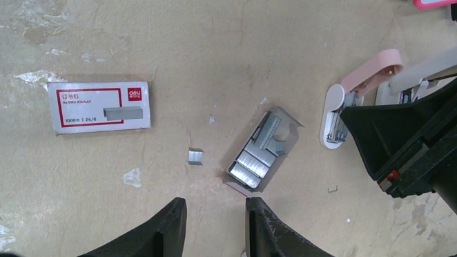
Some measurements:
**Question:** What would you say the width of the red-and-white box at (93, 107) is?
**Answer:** 1.4 in

